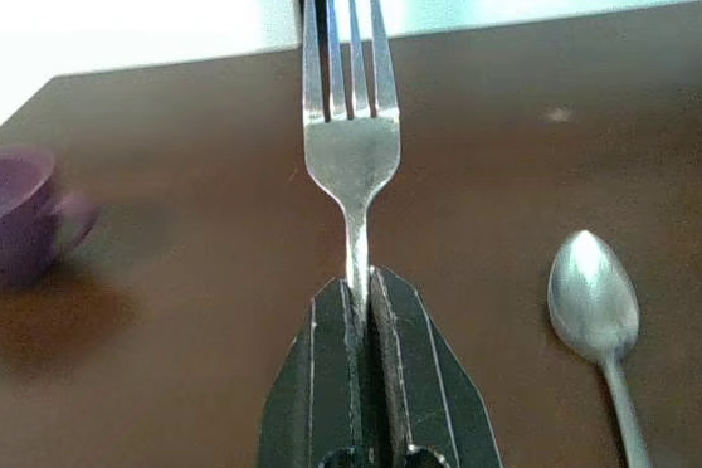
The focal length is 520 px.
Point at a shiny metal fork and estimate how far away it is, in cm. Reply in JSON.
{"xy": [352, 149], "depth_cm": 12.3}
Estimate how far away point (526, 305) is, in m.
0.27
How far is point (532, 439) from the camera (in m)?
0.21
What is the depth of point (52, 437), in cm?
24.1
